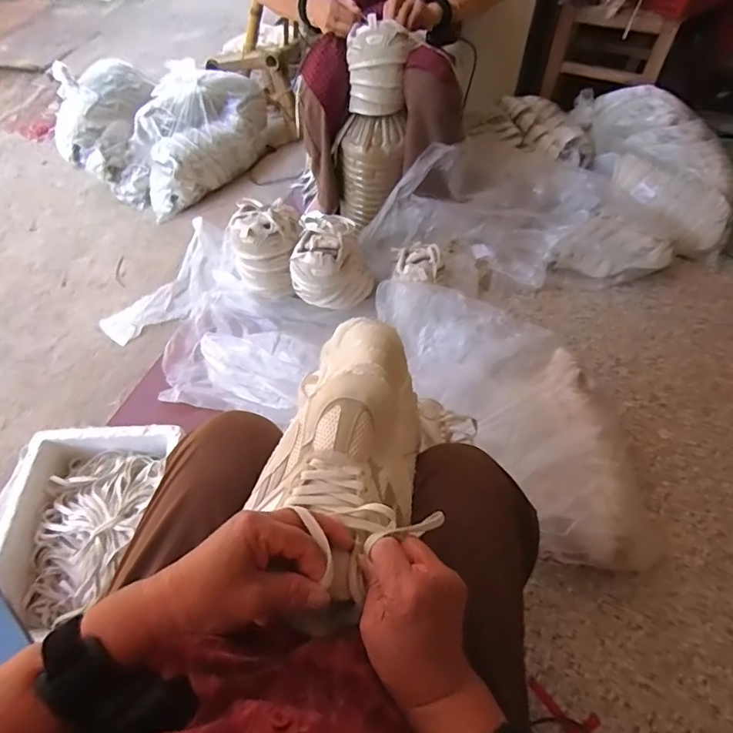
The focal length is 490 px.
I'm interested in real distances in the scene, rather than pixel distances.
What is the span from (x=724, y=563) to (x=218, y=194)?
1561 mm

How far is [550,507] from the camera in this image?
76.3 centimetres

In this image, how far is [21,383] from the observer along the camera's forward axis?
3.861 feet

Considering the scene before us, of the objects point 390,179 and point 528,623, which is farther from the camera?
point 390,179

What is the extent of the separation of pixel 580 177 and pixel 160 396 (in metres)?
1.143

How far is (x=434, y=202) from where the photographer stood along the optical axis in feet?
3.788

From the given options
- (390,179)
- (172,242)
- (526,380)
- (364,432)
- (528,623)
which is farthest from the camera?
(172,242)

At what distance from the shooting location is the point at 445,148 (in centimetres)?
108.7

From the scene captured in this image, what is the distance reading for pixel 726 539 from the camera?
0.892 metres

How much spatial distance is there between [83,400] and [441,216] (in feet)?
2.986

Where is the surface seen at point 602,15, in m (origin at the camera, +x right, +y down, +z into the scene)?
(0.619, -0.922, 1.296)

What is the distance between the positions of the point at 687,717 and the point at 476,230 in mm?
996

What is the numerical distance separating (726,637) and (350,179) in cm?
115.2

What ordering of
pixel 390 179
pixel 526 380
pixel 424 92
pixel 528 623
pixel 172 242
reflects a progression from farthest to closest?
1. pixel 172 242
2. pixel 390 179
3. pixel 424 92
4. pixel 526 380
5. pixel 528 623

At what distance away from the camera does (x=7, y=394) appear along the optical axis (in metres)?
1.157

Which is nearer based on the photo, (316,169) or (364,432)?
(364,432)

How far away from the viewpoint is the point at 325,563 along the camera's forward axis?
0.349m

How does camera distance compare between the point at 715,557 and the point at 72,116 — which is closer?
the point at 715,557

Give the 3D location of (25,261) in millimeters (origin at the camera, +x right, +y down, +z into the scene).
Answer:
(-1010, -311, 1464)

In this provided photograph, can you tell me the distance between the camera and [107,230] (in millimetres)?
1536

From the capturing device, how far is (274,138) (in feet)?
5.611

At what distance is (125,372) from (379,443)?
35.60 inches

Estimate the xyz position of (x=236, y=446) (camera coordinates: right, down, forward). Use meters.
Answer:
(-0.130, 0.080, 0.494)
